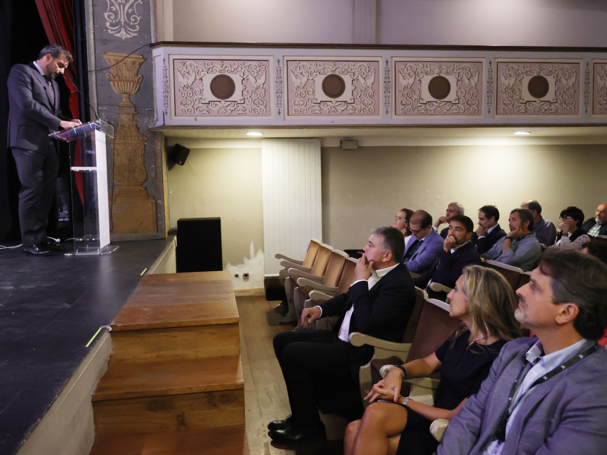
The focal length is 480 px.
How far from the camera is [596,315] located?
1.20m

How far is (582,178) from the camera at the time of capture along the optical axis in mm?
7026

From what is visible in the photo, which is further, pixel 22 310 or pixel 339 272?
pixel 339 272

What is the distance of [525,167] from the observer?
6957 millimetres

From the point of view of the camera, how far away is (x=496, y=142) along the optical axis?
22.4 feet

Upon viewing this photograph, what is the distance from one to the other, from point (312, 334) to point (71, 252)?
2485 millimetres

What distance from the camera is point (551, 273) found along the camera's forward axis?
1274 mm

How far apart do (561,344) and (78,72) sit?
542 centimetres

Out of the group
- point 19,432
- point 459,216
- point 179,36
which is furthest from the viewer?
point 179,36

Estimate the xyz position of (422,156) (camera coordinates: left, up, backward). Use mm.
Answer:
(-1692, 1013, -6789)

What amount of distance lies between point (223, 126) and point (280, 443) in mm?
3671

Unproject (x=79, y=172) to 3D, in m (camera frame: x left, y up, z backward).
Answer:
(2.46, 0.61, -5.21)

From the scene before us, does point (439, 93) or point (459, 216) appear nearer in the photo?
point (459, 216)

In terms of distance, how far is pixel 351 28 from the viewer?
265 inches

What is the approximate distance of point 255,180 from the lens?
641 cm

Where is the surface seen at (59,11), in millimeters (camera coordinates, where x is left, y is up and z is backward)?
(2632, 2332, -5130)

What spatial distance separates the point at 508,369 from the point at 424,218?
10.1 feet

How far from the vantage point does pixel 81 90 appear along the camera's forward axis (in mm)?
5166

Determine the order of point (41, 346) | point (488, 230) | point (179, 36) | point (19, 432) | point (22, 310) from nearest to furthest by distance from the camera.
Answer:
point (19, 432)
point (41, 346)
point (22, 310)
point (488, 230)
point (179, 36)

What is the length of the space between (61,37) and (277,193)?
3.04 metres

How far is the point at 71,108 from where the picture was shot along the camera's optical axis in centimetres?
526

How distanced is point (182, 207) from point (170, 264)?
1.52 metres
